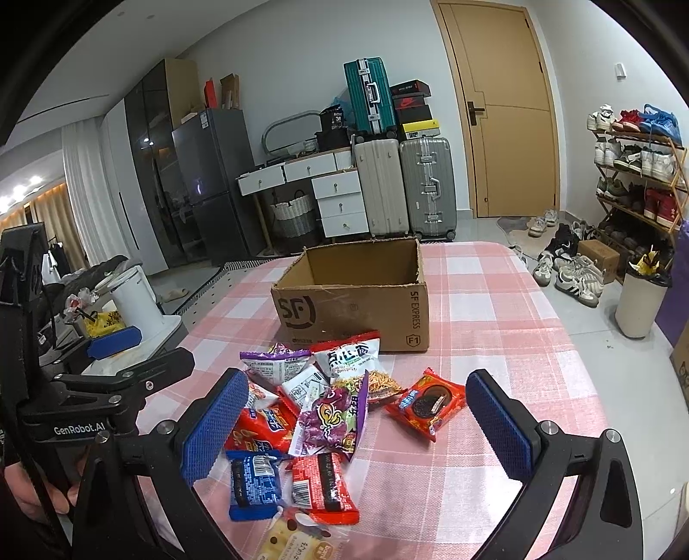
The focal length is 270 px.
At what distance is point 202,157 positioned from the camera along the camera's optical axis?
6.532 ft

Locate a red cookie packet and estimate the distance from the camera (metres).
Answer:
[426, 403], 0.262 metres

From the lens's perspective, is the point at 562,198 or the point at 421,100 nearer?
the point at 421,100

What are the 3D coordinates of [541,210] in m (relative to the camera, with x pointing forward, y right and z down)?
(2.155, 1.932, -0.910)

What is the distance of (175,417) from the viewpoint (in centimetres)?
31.8

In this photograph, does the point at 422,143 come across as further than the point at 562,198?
No

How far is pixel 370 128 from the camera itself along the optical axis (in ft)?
5.764

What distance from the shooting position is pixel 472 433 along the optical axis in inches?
9.48

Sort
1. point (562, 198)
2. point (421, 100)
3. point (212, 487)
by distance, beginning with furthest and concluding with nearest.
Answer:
point (562, 198) > point (421, 100) > point (212, 487)

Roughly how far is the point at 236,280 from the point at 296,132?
1553 mm

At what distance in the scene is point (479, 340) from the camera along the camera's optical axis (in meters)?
0.359

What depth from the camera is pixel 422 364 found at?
34.8cm

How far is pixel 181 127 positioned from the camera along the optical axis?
1.823 meters

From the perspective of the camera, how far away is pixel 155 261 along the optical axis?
2893 millimetres

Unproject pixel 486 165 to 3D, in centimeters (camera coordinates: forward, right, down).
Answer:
(208.6, 124.8, -127.0)

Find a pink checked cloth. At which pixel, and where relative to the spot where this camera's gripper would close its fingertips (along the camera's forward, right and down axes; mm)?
[495, 327], offset (246, 218, 10)

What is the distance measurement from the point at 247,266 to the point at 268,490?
2430 millimetres

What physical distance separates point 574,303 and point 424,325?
4.167 feet

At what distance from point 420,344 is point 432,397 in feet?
0.325

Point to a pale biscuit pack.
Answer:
(297, 539)
